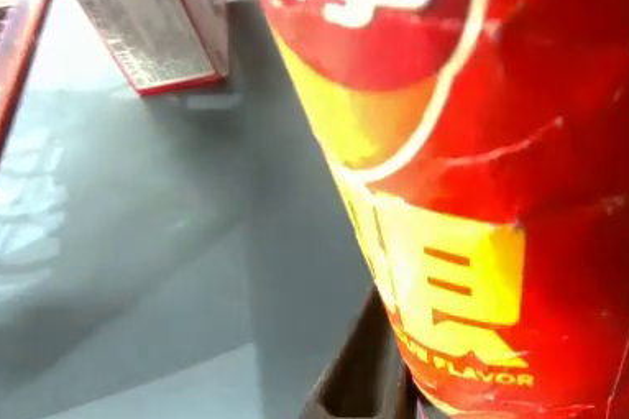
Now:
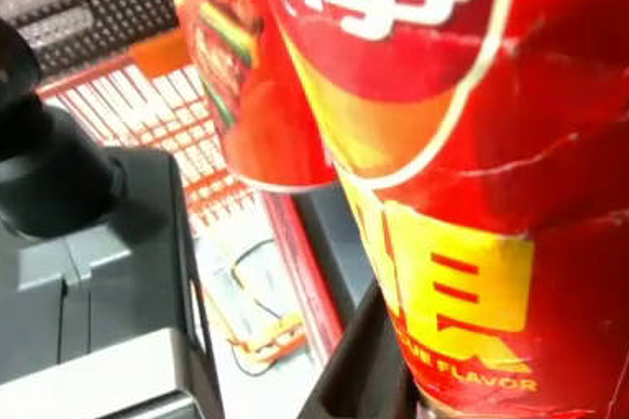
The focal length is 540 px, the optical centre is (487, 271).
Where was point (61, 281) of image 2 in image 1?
out of view
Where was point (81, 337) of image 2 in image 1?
out of view
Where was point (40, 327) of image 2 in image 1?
out of view
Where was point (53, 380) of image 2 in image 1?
out of view
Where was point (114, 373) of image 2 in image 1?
out of view
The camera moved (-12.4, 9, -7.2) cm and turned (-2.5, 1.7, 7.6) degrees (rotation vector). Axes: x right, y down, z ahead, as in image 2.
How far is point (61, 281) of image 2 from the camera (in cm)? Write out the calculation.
Match in image 1: out of view, so can't triangulate
Depth ≈ 39.1 cm
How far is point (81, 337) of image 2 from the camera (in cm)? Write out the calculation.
Match in image 1: out of view, so can't triangulate
Depth ≈ 36.5 cm
